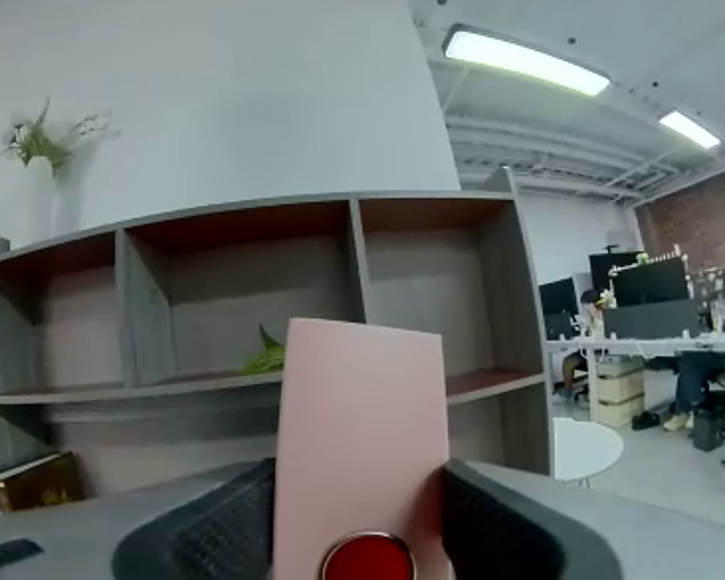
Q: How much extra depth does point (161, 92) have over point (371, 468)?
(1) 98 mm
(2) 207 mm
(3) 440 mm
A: 3
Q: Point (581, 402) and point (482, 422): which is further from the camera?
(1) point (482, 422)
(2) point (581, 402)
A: 2
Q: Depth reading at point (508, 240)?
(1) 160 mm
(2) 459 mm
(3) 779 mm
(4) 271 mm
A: 2
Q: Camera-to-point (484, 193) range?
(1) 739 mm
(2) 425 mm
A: 2
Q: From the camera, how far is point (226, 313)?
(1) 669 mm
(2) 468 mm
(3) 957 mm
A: 2
